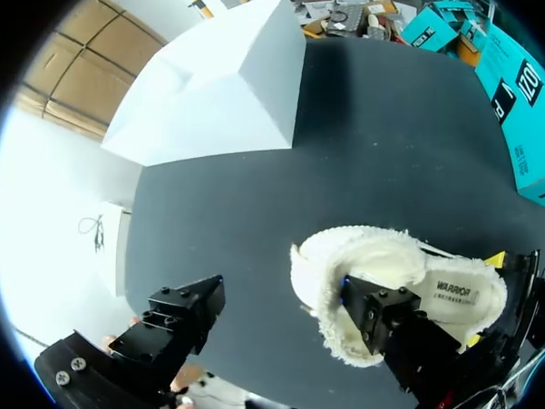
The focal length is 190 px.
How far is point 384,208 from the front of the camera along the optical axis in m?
0.192

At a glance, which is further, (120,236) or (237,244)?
(120,236)

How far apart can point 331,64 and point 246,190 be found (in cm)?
27.0

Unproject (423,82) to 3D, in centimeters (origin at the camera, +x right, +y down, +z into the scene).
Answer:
(24.4, -20.7, 19.3)

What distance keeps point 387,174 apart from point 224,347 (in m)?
0.332

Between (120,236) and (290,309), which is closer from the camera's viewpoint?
(290,309)

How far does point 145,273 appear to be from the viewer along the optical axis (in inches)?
12.79

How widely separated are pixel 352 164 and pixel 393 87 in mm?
162

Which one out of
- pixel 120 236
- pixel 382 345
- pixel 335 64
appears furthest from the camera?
pixel 120 236

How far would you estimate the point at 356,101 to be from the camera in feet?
0.763

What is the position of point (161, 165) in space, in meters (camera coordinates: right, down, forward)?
(-0.244, -0.087, 0.366)

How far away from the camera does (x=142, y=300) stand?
12.55 inches

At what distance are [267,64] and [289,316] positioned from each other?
0.286 metres

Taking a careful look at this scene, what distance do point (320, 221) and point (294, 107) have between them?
0.542 feet

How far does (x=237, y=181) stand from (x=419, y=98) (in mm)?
312

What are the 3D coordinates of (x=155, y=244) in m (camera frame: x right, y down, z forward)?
(-0.233, 0.076, 0.324)

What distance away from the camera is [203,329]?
0.071 m

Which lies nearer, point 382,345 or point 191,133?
point 382,345

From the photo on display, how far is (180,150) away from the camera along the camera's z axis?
11.61 inches

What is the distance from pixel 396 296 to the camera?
0.064m

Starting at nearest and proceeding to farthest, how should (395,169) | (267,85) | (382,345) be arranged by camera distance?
(382,345) < (267,85) < (395,169)

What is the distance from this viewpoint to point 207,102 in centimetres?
16.5

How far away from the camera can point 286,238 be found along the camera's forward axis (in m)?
0.228
